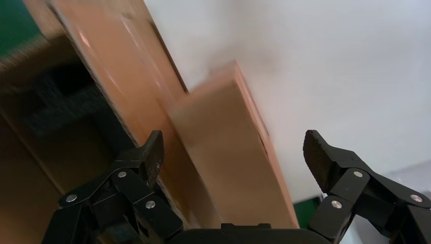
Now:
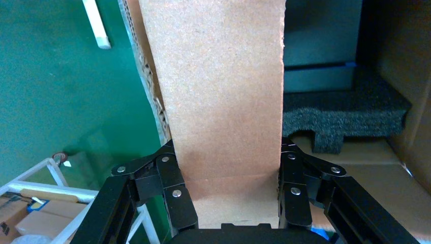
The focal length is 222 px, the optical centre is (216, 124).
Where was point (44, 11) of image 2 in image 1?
out of view
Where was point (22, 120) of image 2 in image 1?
out of view
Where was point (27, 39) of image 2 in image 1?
out of view
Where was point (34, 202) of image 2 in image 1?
out of view
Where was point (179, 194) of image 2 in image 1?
on the gripper
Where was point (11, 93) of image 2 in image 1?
out of view
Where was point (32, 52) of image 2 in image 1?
out of view
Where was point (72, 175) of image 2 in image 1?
out of view
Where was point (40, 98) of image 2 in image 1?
out of view
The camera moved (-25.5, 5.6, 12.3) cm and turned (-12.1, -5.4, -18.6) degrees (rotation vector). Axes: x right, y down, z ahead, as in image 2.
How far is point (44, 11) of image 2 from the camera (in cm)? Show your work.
In image 1: out of view, so can't triangulate
Depth ≈ 114.5 cm
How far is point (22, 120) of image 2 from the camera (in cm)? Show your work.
In image 1: out of view, so can't triangulate
Depth ≈ 168.2 cm
